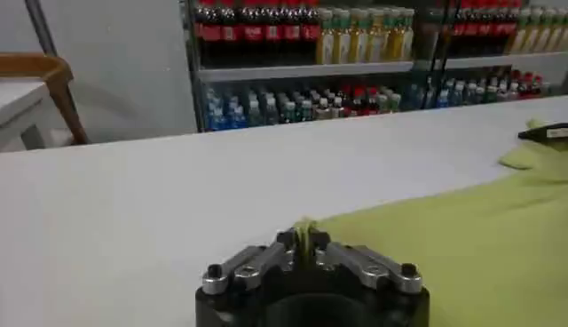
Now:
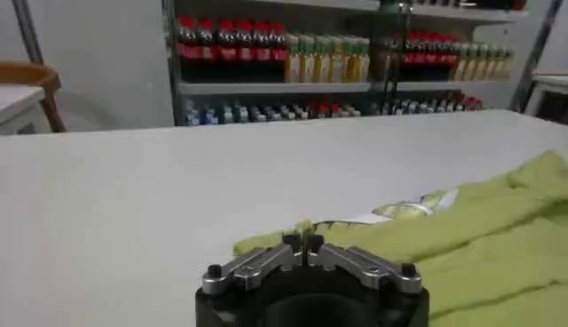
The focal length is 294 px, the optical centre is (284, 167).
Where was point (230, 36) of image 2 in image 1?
[254, 13]
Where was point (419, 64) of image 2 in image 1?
[471, 36]
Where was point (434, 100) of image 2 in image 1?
[483, 79]
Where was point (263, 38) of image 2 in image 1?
[291, 13]
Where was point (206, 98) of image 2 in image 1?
[228, 83]
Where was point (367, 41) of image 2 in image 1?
[412, 12]
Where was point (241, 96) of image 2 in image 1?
[268, 81]
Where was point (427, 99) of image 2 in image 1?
[476, 77]
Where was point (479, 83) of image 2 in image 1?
[540, 55]
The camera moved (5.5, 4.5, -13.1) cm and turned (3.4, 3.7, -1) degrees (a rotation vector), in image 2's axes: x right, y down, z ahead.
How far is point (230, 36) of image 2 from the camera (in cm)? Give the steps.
Same point in image 1: (254, 13)
Lens distortion: small
Without the rotation = (254, 13) rotated by (-3.4, -3.7, 1) degrees = (238, 33)
Shift in x = 238 - 230 = 8 px, too small to triangulate
Depth by eye: about 117.5 cm
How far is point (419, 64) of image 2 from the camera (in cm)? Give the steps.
Same point in image 1: (471, 36)
Lens distortion: small
Without the rotation = (471, 36) rotated by (-3.4, -3.7, 1) degrees = (443, 64)
Shift in x = 443 - 419 = 24 px
Pixels from centre = 443 - 284 = 159 px
Depth = (focal length * move right - pixels from centre * move ahead) / shift = (294 * 5.5 - 159 * (-13.1)) / 24 = (1617 - (-2082.9)) / 24 = 3699.9 / 24 = 154.2 cm
